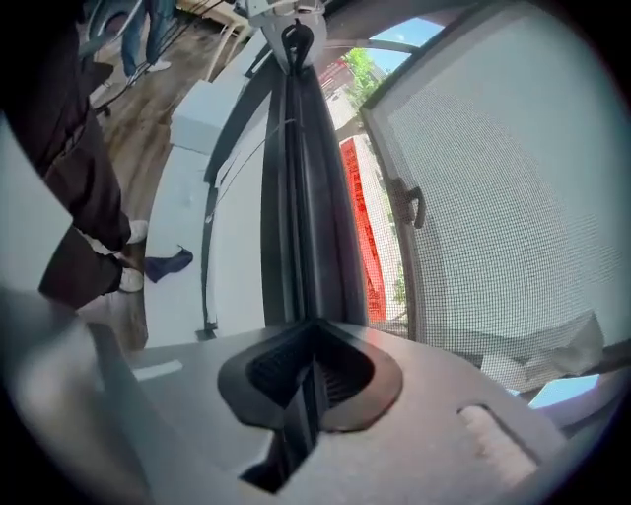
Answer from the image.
What is the depth value of pixel [195, 327]? Round it.
That's 0.59 m.
depth from camera for pixel [377, 120]
Round it.
Depth: 0.38 m.
Tell me the distance from the viewpoint to pixel [429, 238]. Round it.
0.30 m.
Determine whether pixel [370, 198] is positioned farther from the camera than pixel [447, 180]. Yes or no?
yes
Work out how far pixel [443, 179] is from the camera's viewpoint. Round it.
0.26 m or so.
What's the distance to pixel [392, 165] from the camera position? Round it.
Pixel [392, 165] sits about 0.35 m away.
